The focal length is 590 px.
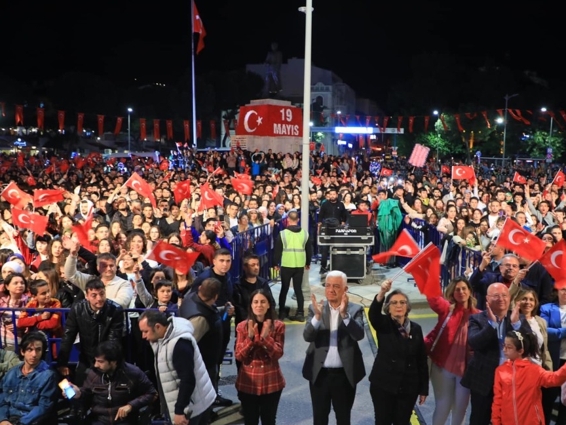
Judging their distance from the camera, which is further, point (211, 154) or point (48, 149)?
point (48, 149)

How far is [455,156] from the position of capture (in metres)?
63.2

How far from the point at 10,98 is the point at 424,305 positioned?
63.7 m

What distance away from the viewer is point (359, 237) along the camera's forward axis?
1133cm

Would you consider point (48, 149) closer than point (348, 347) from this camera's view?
No

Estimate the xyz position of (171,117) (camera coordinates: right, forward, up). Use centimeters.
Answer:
(-1204, 6486, 1031)

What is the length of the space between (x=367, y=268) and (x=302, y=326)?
153 inches

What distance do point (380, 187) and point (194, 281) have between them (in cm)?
1198

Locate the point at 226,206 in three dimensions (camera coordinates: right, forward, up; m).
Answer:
(-1.20, 12.70, 0.12)

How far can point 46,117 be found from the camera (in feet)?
209

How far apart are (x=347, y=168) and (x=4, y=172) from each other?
49.4ft

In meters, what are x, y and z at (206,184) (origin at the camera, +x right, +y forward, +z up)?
(-1.65, 12.77, 0.60)

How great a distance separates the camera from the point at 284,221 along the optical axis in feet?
43.7

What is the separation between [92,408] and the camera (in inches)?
200

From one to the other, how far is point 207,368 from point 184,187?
28.3ft

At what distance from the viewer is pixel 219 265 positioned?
20.8 ft

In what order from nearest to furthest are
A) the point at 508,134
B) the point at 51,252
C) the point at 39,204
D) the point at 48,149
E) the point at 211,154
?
the point at 51,252
the point at 39,204
the point at 211,154
the point at 508,134
the point at 48,149

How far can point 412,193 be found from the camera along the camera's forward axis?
51.9 ft

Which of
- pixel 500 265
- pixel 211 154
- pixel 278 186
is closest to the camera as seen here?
pixel 500 265

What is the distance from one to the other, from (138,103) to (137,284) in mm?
62286

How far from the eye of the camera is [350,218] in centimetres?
1156

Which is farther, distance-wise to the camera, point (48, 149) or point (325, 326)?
point (48, 149)

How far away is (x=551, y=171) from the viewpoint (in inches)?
1422
